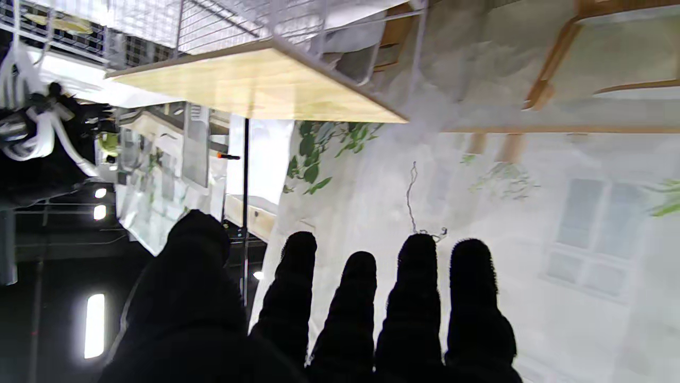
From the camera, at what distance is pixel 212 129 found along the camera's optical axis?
155.5 cm

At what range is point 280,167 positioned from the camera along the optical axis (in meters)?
1.174

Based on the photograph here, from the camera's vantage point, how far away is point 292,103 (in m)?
0.398

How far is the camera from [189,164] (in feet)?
5.807

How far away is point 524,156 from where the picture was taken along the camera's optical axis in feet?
1.519

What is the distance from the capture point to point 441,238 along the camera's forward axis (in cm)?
53.8

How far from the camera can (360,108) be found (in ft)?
1.200

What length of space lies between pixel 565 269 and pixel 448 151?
270 millimetres

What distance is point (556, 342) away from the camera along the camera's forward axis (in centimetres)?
39.2

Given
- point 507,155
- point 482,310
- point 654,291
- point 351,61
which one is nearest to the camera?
point 482,310

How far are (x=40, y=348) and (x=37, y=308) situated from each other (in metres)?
0.686

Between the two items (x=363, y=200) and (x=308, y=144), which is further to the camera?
(x=308, y=144)

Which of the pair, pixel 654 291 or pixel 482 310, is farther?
pixel 654 291

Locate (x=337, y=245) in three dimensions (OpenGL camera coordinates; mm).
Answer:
(9, -109, -753)

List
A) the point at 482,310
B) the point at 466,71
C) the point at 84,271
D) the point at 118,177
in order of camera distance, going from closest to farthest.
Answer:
the point at 482,310, the point at 466,71, the point at 118,177, the point at 84,271

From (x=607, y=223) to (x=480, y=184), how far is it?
17.5 centimetres

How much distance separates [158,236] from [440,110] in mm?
2202

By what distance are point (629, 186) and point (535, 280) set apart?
16.8cm

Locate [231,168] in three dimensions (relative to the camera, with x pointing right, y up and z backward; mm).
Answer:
(-505, 171, -1437)

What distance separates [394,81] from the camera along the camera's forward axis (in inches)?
27.79

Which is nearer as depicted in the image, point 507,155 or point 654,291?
point 654,291

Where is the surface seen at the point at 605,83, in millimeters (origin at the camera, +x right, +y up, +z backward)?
(387, 171, -406)

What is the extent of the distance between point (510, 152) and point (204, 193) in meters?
1.512
